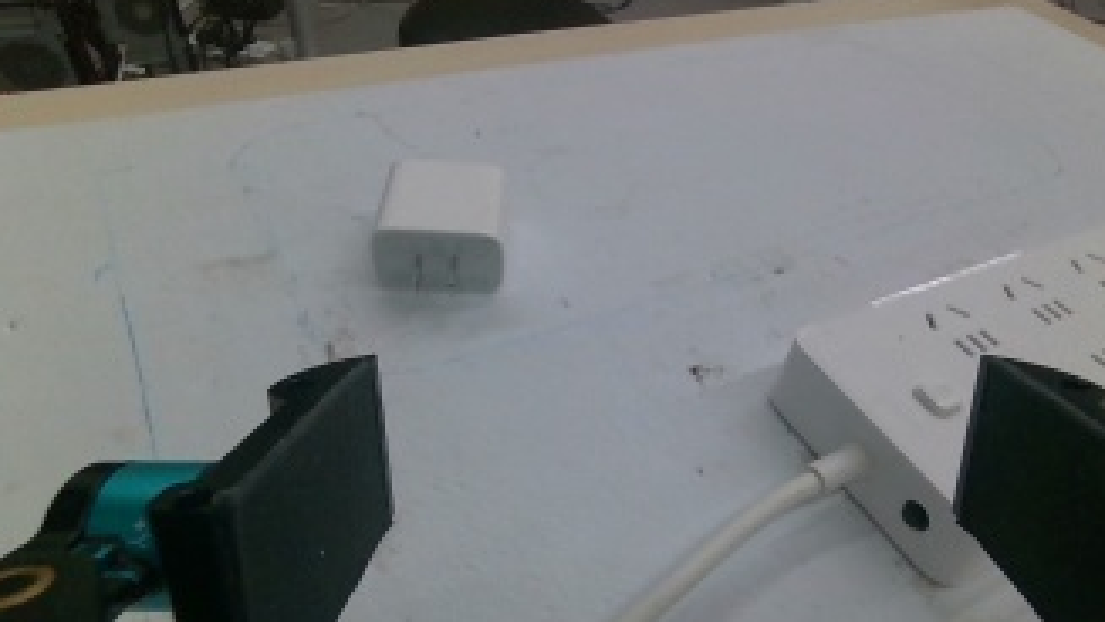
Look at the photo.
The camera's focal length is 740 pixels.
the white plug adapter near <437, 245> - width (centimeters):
4.3
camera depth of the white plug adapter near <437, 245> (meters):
0.261
